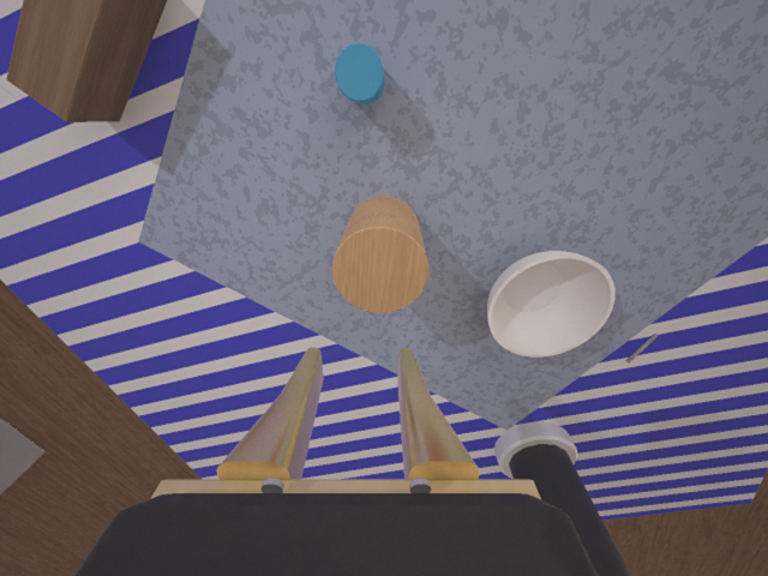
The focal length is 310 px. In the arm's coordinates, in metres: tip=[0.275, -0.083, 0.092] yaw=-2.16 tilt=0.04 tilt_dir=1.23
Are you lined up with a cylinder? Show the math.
Cylinder: pixel (381, 257)
Going straight down, the gripper lands at: (371, 280)
Offset right in the image ~ 0.005 m
Offset up in the image ~ 0.016 m
Image right, in the arm's axes = (cos(yaw), sin(yaw)) = (cos(-2.16), sin(-2.16)) = (-0.556, -0.831)
Image up, in the arm's axes = (-sin(yaw), cos(yaw)) = (0.831, -0.556)
Move = offset right * image right + offset up * image up = 0.005 * (-0.556, -0.831) + 0.016 * (0.831, -0.556) = (0.011, -0.013) m
Target = tip + move = (0.275, -0.083) + (0.011, -0.013) = (0.286, -0.096) m
Distance to move = sqrt(0.011**2 + (-0.013)**2) = 0.017 m
Lined up (within 0.02 m)? 0.017 < 0.02, so yes
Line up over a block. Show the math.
Block: pixel (82, 54)
Going straight down, the gripper lands at: (371, 280)
Offset right in the image ~ -0.158 m
Offset up in the image ~ 0.112 m
Image right, in the arm's axes = (cos(yaw), sin(yaw)) = (cos(-2.16), sin(-2.16)) = (-0.556, -0.831)
Image up, in the arm's axes = (-sin(yaw), cos(yaw)) = (0.831, -0.556)
Move = offset right * image right + offset up * image up = -0.158 * (-0.556, -0.831) + 0.112 * (0.831, -0.556) = (0.181, 0.069) m
Target = tip + move = (0.275, -0.083) + (0.181, 0.069) = (0.456, -0.014) m
Distance to move = sqrt(0.181**2 + 0.069**2) = 0.194 m
Lined up before moving (within 0.02 m)? 0.194 >= 0.02, so no
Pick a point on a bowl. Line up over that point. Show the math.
Bowl: pixel (550, 303)
Going straight down, the gripper lands at: (371, 280)
Offset right in the image ~ 0.156 m
Offset up in the image ~ -0.057 m
Image right, in the arm's axes = (cos(yaw), sin(yaw)) = (cos(-2.16), sin(-2.16)) = (-0.556, -0.831)
Image up, in the arm's axes = (-sin(yaw), cos(yaw)) = (0.831, -0.556)
Move = offset right * image right + offset up * image up = 0.156 * (-0.556, -0.831) + (-0.057) * (0.831, -0.556) = (-0.134, -0.098) m
Target = tip + move = (0.275, -0.083) + (-0.134, -0.098) = (0.141, -0.181) m
Distance to move = sqrt((-0.134)**2 + (-0.098)**2) = 0.166 m
Lined up before moving (within 0.02 m)? 0.166 >= 0.02, so no
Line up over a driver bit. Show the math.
Driver bit: pixel (642, 347)
Going straight down, the gripper lands at: (371, 280)
Offset right in the image ~ 0.259 m
Offset up in the image ~ -0.106 m
Image right, in the arm's axes = (cos(yaw), sin(yaw)) = (cos(-2.16), sin(-2.16)) = (-0.556, -0.831)
Image up, in the arm's axes = (-sin(yaw), cos(yaw)) = (0.831, -0.556)
Move = offset right * image right + offset up * image up = 0.259 * (-0.556, -0.831) + (-0.106) * (0.831, -0.556) = (-0.232, -0.156) m
Target = tip + move = (0.275, -0.083) + (-0.232, -0.156) = (0.043, -0.239) m
Distance to move = sqrt((-0.232)**2 + (-0.156)**2) = 0.280 m
Lined up before moving (within 0.02 m)? 0.280 >= 0.02, so no
